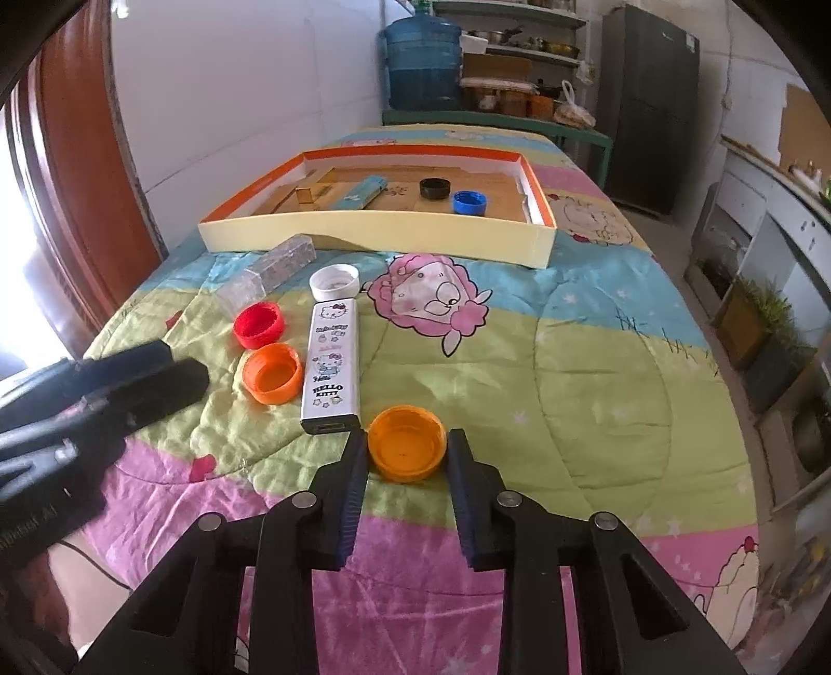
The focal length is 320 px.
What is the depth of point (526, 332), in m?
0.170
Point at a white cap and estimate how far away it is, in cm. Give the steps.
Pixel: (333, 282)
Edge pixels: (309, 285), (359, 278)
Span in pixels = sqrt((359 - 309)^2 + (285 - 278)^2) = 50 px
Actual span ≈ 3.1 cm
Depth = focal length * actual span / span in pixels = 320 * 3.1 / 50 = 19.8 cm
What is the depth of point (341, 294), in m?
0.184
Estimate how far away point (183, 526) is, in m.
0.100
